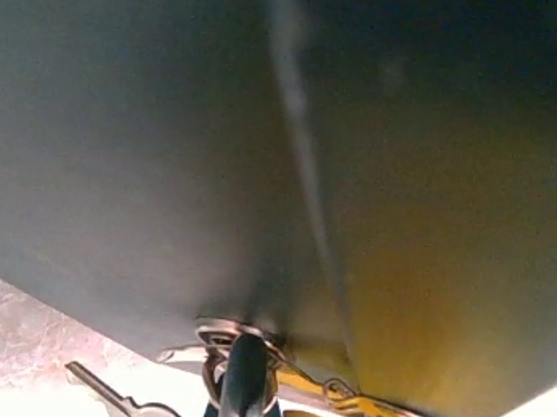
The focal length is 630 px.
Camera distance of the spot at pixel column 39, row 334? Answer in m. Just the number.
0.157
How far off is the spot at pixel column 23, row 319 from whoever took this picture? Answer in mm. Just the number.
148
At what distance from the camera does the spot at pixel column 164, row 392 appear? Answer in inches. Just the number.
9.9
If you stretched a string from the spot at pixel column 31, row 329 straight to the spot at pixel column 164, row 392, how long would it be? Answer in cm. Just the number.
10.9
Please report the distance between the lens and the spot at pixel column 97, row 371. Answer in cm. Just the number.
19.2
